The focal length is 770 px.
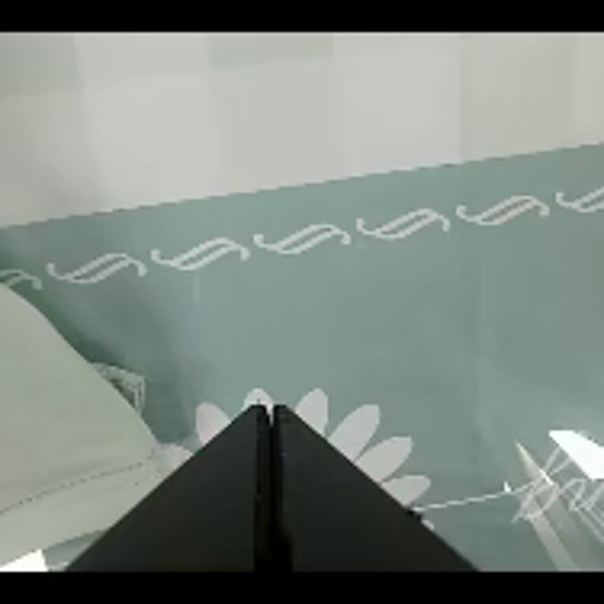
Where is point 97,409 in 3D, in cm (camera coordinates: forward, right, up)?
(26.9, -7.2, -3.8)

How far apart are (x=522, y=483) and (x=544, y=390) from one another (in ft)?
0.132

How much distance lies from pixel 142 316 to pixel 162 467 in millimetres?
59

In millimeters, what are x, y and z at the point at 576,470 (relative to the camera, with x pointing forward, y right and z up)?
(307, 108, -67)

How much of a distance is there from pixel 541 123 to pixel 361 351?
0.099m

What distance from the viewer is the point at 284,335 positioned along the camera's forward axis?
0.274 meters

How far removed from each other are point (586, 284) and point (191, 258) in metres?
0.142

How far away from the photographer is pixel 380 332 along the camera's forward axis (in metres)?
0.279

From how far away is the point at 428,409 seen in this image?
0.290m

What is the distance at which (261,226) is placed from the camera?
0.261 metres

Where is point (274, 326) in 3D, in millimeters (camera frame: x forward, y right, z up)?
(273, -10, -9)

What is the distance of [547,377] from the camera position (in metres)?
0.293

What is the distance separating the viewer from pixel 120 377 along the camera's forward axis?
0.271 m

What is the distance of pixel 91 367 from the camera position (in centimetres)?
26.8

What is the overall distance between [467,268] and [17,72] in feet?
0.532

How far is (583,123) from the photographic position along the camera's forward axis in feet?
0.866

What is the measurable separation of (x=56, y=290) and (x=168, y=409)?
5.8cm

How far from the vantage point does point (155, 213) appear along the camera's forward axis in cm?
25.5
